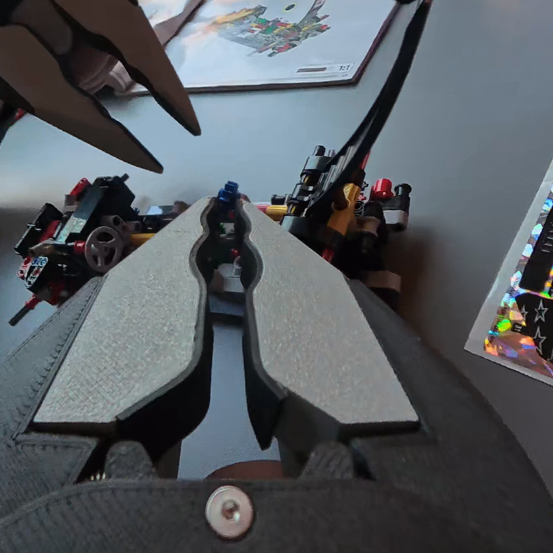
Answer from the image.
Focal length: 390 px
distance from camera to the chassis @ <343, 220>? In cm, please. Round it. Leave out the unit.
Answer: 15
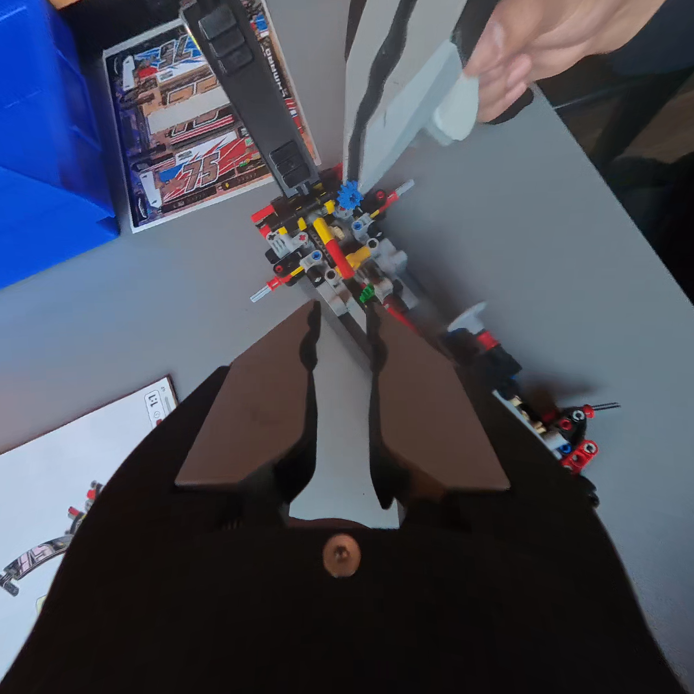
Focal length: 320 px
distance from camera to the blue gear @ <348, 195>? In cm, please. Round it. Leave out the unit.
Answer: 16
